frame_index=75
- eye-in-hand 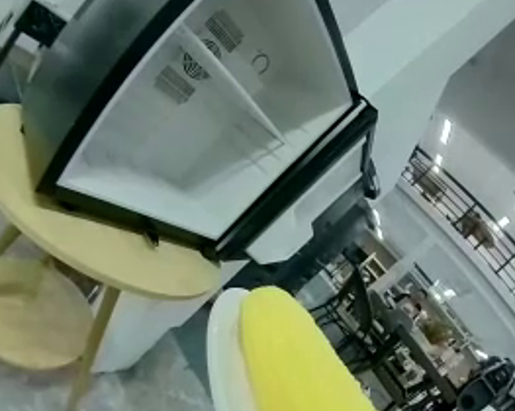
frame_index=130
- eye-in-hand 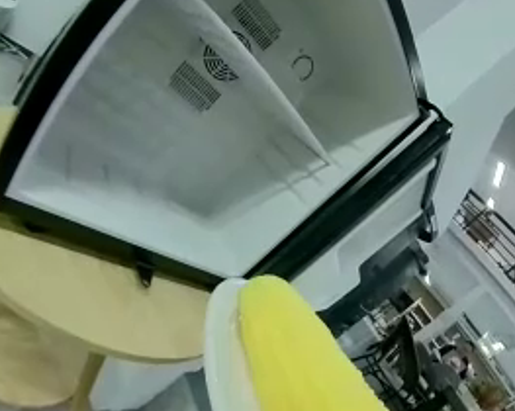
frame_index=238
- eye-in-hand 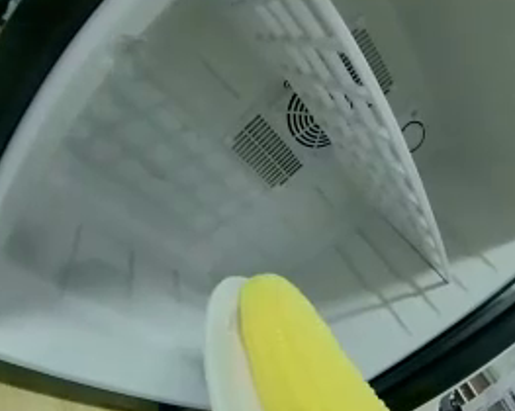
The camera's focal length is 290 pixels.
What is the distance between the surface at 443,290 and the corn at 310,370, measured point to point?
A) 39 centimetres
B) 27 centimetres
B

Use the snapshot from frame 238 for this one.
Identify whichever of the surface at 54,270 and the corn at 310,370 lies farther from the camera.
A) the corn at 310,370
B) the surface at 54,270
B

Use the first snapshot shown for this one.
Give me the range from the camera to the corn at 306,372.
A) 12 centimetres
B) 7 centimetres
A

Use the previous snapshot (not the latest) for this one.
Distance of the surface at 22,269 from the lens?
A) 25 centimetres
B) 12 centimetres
A

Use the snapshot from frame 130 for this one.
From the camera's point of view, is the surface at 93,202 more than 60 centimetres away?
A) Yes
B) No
B

